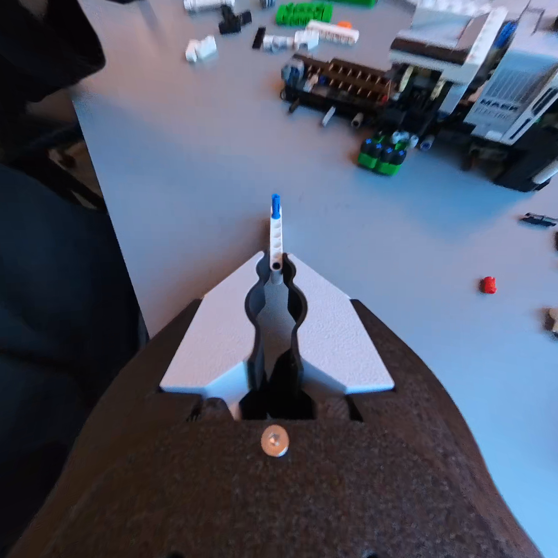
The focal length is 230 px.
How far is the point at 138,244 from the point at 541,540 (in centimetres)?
28.1

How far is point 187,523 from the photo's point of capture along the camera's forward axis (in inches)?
1.55

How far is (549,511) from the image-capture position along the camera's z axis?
0.360 ft

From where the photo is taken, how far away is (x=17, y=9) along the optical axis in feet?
0.535

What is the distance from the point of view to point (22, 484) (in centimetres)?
16.4

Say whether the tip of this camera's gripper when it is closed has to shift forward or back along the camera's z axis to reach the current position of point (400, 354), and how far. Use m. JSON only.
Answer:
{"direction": "back", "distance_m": 0.079}

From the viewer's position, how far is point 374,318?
0.086 metres

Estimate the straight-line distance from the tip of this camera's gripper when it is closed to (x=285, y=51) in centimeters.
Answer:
23.1

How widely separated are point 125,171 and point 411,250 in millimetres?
241

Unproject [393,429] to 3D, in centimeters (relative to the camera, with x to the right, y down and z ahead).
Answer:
(2.7, 3.5, 5.5)

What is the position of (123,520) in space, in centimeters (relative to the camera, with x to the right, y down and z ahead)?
(-2.6, 4.1, 4.0)

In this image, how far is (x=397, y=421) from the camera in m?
0.056

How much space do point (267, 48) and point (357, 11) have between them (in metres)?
0.104

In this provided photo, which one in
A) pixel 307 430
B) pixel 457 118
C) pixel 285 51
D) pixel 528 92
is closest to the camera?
pixel 307 430

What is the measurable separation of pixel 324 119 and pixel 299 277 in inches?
6.20

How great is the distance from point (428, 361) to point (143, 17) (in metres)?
0.467

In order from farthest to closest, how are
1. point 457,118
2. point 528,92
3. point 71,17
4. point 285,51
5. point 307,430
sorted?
point 285,51, point 71,17, point 457,118, point 528,92, point 307,430

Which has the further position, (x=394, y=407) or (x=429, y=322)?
(x=429, y=322)

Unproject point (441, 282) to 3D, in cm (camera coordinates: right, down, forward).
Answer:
(10.3, 0.2, 14.9)

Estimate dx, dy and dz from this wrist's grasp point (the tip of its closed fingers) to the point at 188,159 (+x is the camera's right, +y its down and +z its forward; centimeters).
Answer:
(-7.8, -8.9, 5.1)

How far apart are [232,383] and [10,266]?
256 millimetres

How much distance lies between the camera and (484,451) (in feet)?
0.391

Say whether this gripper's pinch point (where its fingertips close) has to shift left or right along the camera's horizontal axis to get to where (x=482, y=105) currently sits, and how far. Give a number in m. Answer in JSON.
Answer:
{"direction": "right", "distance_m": 0.119}

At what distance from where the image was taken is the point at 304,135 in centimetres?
19.9

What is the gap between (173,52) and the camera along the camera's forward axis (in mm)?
256

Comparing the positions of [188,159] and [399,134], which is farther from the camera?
[188,159]

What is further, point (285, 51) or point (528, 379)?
point (285, 51)
